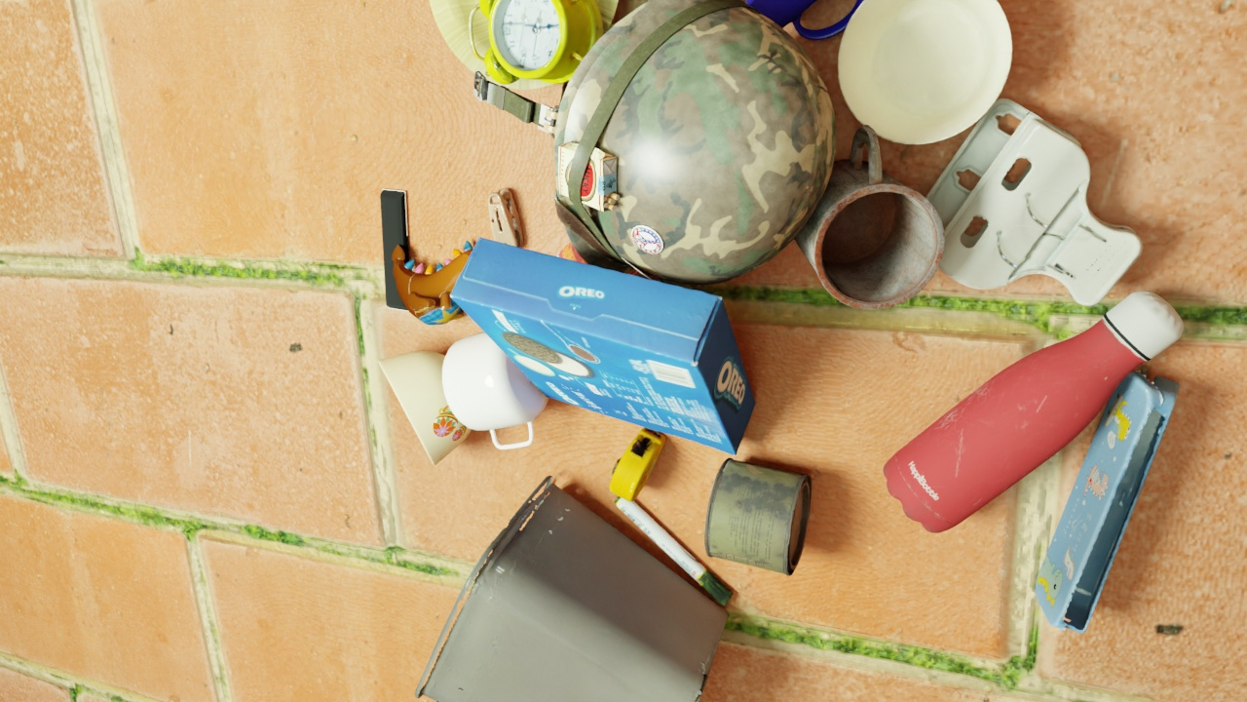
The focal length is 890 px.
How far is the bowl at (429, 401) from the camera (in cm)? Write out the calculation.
Edge pixels: (395, 356), (448, 454)
True size across the view ~ 11.2 cm
Size in pixels = sqrt((448 - 395)**2 + (454 - 356)**2) = 111 px
Distance = focal length * true size / size in pixels = 890 * 11.2 / 111 = 89.8 cm
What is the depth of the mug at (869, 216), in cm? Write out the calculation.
Edge pixels: (834, 163), (928, 282)
True size across the view ~ 11.1 cm
Size in pixels = sqrt((928 - 834)**2 + (282 - 163)**2) = 152 px
Distance = focal length * true size / size in pixels = 890 * 11.1 / 152 = 65.0 cm
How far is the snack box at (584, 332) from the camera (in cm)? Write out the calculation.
Edge pixels: (451, 300), (752, 392)
True size across the view ~ 25.6 cm
Size in pixels = sqrt((752 - 451)**2 + (392 - 300)**2) = 315 px
Distance = focal length * true size / size in pixels = 890 * 25.6 / 315 = 72.3 cm
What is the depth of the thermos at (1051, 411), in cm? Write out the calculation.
Edge pixels: (903, 507), (1170, 305)
True size across the view ~ 25.4 cm
Size in pixels = sqrt((1170 - 903)**2 + (507 - 305)**2) = 335 px
Distance = focal length * true size / size in pixels = 890 * 25.4 / 335 = 67.5 cm
